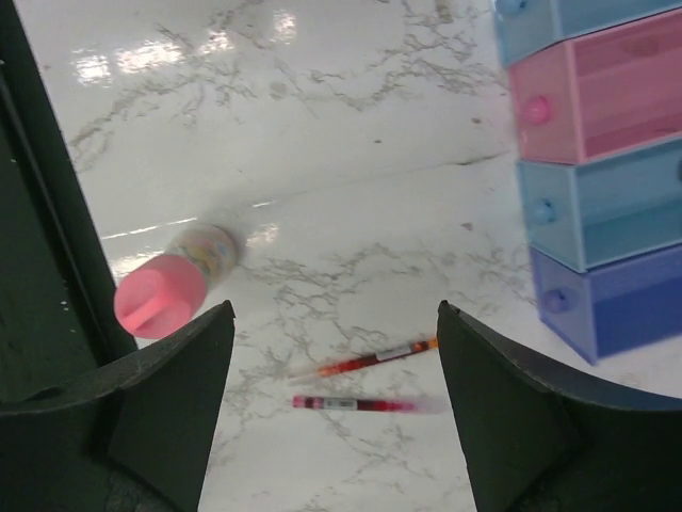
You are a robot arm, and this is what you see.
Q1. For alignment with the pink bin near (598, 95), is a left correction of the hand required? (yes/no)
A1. No

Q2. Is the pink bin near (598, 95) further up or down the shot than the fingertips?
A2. The pink bin near (598, 95) is further up in the shot.

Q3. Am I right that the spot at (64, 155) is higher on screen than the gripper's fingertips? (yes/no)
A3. Yes.

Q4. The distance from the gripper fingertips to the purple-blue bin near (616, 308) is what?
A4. Around 31.7 cm, I'd say.

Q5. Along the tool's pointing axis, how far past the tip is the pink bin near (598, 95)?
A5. 22.2 cm from the fingertips.

